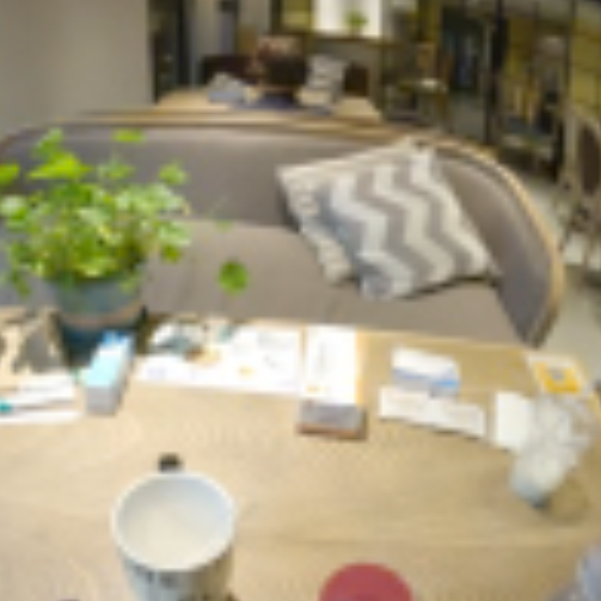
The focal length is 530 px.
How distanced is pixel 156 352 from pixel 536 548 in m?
0.559

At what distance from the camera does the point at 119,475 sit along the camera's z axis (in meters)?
0.535

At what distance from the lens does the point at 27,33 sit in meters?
1.856

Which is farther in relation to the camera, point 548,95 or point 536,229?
point 548,95

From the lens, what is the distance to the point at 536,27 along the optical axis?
16.775ft

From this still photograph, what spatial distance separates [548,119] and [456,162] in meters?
5.131

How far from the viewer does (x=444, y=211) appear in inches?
56.88

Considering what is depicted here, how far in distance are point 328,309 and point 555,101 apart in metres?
5.737

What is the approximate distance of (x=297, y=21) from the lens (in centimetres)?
525.7

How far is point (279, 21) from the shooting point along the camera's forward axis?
5295 millimetres

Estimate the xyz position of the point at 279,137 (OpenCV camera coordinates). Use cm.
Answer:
(-5.2, -50.8, 161.3)

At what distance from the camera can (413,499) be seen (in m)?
0.552

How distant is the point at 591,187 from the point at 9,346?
3.030 m

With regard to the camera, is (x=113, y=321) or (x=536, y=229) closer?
(x=113, y=321)

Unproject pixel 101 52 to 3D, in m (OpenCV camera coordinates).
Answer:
(-1.024, -1.449, 2.626)

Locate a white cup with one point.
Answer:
(174, 561)

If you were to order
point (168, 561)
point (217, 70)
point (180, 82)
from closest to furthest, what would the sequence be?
point (168, 561)
point (217, 70)
point (180, 82)

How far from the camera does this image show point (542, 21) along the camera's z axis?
16.554ft
